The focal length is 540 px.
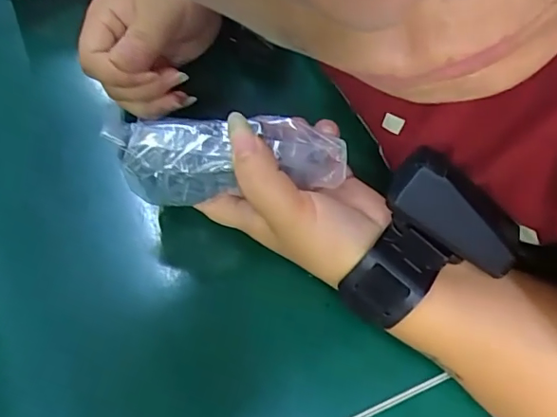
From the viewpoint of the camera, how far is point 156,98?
0.320m

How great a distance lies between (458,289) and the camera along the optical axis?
0.886 ft

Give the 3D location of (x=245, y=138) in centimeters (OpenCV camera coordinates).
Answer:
(-1.6, -3.3, 25.4)

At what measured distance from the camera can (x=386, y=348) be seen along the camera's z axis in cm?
30.5

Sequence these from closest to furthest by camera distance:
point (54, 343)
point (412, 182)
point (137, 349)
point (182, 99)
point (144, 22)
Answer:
point (412, 182)
point (144, 22)
point (182, 99)
point (54, 343)
point (137, 349)

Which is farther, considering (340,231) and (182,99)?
(182,99)

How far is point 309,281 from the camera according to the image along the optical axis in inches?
12.59

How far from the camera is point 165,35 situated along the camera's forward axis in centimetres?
30.1

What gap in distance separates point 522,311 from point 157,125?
200 mm

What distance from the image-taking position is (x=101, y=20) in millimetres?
303

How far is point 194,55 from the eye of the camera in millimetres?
364

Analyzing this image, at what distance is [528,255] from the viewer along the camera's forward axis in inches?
10.94

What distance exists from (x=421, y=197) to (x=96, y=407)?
437 mm

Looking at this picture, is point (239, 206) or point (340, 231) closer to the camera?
point (340, 231)

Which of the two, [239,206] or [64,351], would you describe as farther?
[64,351]

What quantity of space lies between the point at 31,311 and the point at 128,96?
302 mm

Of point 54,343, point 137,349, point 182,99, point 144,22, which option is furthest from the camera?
point 137,349

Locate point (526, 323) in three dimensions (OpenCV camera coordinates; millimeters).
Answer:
(118, 55, 257)

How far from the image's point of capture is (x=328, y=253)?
0.267 m

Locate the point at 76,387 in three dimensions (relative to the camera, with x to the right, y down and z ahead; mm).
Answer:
(-202, 178, 538)

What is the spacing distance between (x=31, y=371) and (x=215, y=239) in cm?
26.5

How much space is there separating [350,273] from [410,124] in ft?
0.274

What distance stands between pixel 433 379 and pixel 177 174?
0.176m
